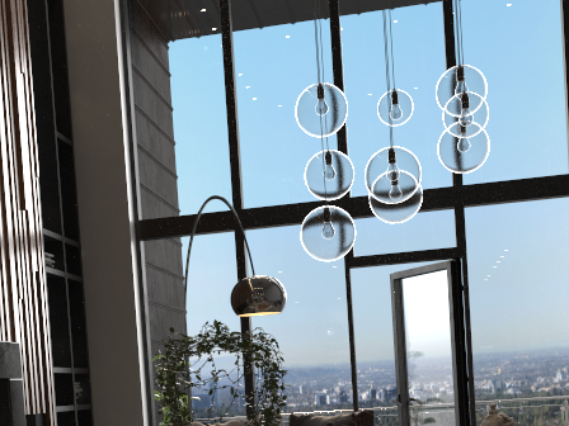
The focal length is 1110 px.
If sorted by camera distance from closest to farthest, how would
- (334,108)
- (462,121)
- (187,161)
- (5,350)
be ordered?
(5,350)
(462,121)
(334,108)
(187,161)

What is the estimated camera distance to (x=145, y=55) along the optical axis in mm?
9526

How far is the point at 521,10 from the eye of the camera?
9209 mm

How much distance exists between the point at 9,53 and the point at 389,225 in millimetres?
3290

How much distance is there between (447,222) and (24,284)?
3514 millimetres

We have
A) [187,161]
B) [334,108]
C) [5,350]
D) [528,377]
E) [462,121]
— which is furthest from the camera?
[187,161]

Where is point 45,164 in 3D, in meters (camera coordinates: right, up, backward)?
(-1.85, 0.38, -8.71)

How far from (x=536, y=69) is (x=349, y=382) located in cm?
275

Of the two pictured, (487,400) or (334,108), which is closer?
(334,108)

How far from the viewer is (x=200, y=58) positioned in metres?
9.47

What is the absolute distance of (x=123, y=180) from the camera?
912cm

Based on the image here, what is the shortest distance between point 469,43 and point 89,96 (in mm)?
2987

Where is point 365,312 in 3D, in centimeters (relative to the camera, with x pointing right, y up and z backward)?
(188, -232, -2636)

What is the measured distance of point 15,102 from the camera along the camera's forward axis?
7.38 m

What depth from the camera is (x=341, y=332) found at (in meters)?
9.01

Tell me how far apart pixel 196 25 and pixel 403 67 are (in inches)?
66.9

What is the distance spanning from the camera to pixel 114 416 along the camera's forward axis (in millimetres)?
8852

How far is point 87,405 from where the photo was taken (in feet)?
28.7

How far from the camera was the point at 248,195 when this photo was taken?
926 centimetres

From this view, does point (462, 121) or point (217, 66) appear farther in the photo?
point (217, 66)

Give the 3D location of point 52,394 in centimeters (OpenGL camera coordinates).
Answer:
(-157, -121, -742)

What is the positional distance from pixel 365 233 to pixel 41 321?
287cm

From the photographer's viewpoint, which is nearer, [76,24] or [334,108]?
[334,108]
